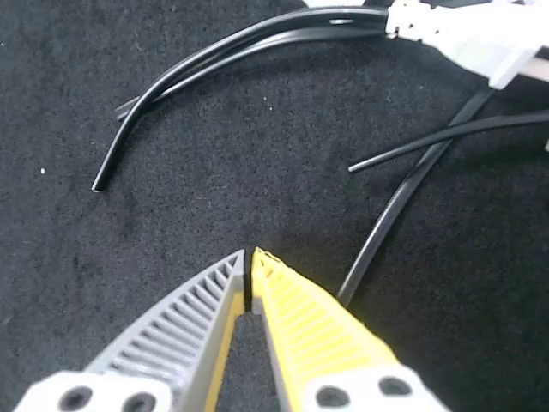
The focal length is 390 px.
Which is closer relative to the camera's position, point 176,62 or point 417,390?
point 417,390

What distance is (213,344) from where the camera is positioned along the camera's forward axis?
92 mm

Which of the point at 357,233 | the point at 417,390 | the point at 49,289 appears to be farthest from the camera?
the point at 49,289

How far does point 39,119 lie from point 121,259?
0.222ft

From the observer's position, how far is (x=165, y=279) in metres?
0.144

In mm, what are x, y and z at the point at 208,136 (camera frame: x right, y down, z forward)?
(-21, -24, 143)

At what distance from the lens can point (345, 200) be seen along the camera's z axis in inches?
5.17

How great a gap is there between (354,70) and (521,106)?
53 mm

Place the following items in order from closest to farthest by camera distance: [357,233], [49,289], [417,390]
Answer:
[417,390] → [357,233] → [49,289]

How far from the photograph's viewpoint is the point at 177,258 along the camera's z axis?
0.471 feet

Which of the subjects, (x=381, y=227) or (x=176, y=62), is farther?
(x=176, y=62)

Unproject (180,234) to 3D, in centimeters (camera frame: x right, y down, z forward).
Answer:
(-3.1, 1.2, 14.4)

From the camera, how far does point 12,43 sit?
165 millimetres

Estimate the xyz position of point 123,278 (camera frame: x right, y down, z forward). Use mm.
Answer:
(-53, 29, 148)

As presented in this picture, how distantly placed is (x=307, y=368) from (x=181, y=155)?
0.091 m

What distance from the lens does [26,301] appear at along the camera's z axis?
0.157 metres

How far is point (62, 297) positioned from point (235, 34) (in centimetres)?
12.0

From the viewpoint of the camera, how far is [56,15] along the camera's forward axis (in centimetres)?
16.0

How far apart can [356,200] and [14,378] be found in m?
0.152

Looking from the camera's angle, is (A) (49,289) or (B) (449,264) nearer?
(B) (449,264)

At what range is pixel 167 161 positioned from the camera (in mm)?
146

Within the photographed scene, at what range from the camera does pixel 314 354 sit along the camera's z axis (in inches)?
3.39

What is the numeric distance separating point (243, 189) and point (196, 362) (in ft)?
0.227
